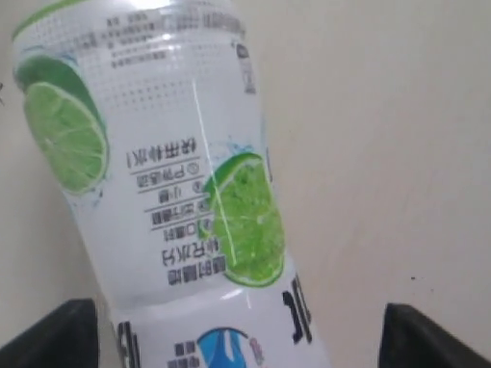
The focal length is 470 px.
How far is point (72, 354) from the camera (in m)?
0.102
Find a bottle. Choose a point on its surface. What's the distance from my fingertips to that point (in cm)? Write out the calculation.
Where the fingertips would meet: pixel (246, 336), depth: about 12.0 cm
Bottle: pixel (142, 105), depth: about 11.7 cm
Forward = object depth - fingertip depth = 11.7 - 12.0 = -0.3 cm
Right of the fingertips: about -2.6 cm
Down from the fingertips: about -5.8 cm
Distance = sqrt(forward^2 + right^2 + down^2) = sqrt((-0.3)^2 + (-2.6)^2 + (-5.8)^2) = 6.4 cm
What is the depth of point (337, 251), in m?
0.188
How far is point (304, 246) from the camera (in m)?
0.188
